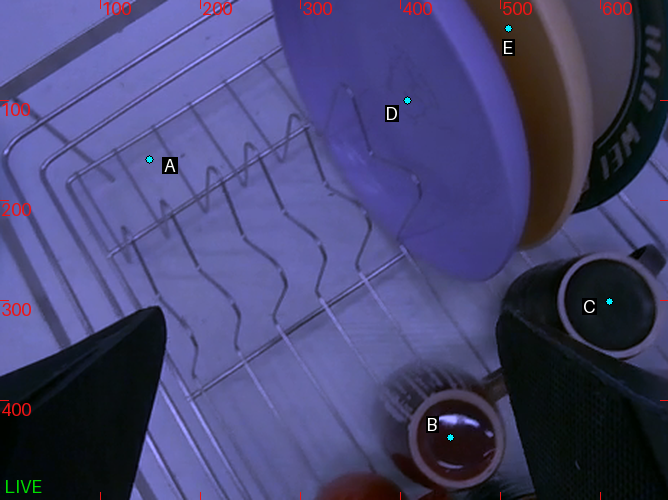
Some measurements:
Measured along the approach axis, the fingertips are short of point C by 63mm.
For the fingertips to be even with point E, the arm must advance 113mm.
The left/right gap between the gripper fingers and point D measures 37mm right.
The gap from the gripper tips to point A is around 298mm.
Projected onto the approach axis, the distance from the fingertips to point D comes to 142mm.
